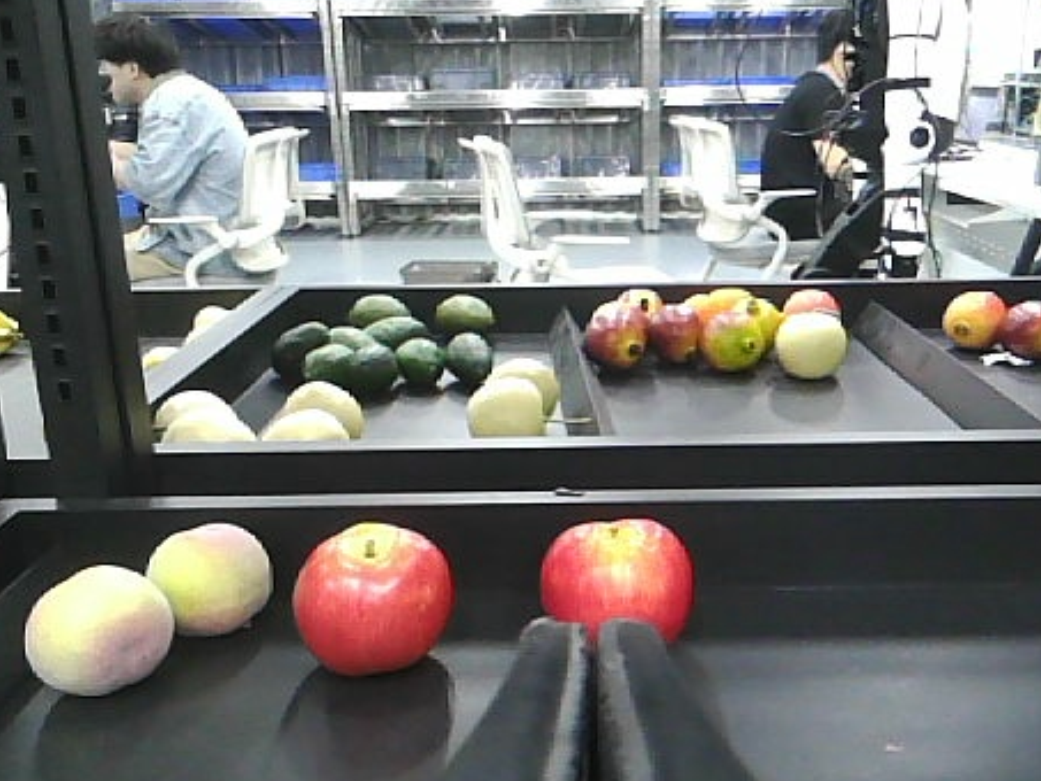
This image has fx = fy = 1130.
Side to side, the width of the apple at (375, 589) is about 97 mm.
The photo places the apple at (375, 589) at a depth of 683 mm.
